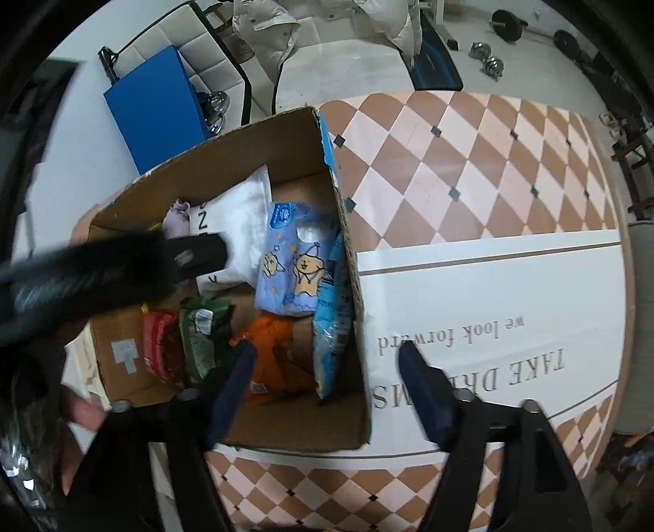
Prompt: What's the depth to the point near column 470, row 172? I need it in centimeters.
Response: 24.0 centimeters

Prompt: Where along the depth axis is the surface at column 441, row 105, counting from the camera? I need it in centimeters.
Response: 24.5 centimeters

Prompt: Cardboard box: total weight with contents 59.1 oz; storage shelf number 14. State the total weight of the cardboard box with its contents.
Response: The cardboard box with its contents weighs 59.1 oz.

Prompt: Tell me the distance between the point near column 470, row 172 and the surface at column 498, row 456. I need it in centimeters.
Response: 37.2 centimeters

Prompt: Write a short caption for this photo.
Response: A gripper reaches toward an open cardboard box of colourful packages on a diamond-patterned table.

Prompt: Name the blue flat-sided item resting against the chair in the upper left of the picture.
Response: It is a plain blue rectangular panel or box, though its exact purpose isn't clear.

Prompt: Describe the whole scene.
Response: An open cardboard box holding several colourful packages sits on a table covered with a brown and white diamond pattern and a white printed panel. Black gripper jaws extend into the view from the bottom. Pale chairs stand beyond the table, and dumbbells lie on the floor in the upper right.

